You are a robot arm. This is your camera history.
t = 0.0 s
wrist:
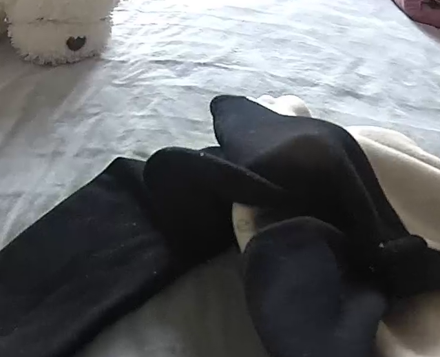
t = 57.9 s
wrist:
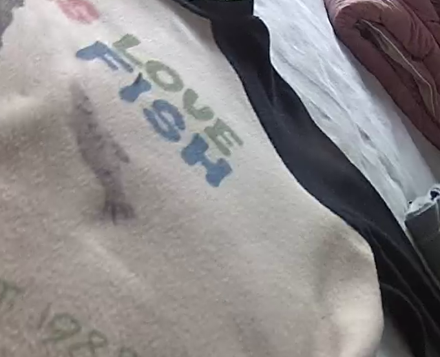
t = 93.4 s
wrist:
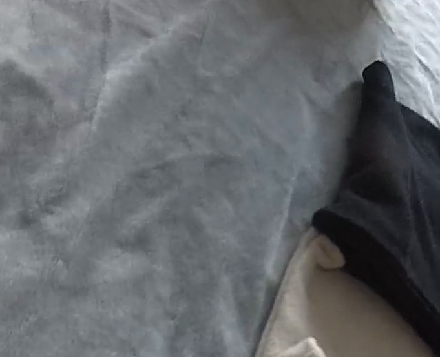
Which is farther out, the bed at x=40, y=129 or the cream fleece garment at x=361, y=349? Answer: The farther one is the cream fleece garment.
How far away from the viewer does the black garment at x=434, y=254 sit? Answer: Close to 24.8 cm.
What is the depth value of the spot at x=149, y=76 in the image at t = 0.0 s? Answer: About 49.0 cm from the camera.
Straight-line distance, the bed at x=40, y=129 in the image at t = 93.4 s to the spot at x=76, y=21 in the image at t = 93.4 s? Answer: It's about 5.3 cm.
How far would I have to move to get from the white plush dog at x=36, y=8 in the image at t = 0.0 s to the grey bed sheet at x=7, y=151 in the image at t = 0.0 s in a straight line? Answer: It comes to 18.4 cm.
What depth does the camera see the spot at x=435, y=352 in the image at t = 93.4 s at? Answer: I'd estimate 23.4 cm.
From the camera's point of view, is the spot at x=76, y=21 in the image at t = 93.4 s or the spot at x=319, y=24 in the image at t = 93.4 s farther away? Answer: The spot at x=319, y=24 in the image at t = 93.4 s lies farther out.
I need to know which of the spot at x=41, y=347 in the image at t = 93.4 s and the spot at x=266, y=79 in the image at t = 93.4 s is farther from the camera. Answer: The spot at x=266, y=79 in the image at t = 93.4 s.
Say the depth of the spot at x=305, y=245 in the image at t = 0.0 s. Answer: I'd say 19.0 cm.
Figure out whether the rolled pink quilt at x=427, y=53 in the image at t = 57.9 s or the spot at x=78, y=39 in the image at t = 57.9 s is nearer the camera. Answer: The spot at x=78, y=39 in the image at t = 57.9 s.
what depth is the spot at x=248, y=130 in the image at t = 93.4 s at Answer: Maybe 21.5 cm.
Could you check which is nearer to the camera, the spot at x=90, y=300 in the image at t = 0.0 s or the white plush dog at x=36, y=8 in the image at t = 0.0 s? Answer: The spot at x=90, y=300 in the image at t = 0.0 s sits closer.
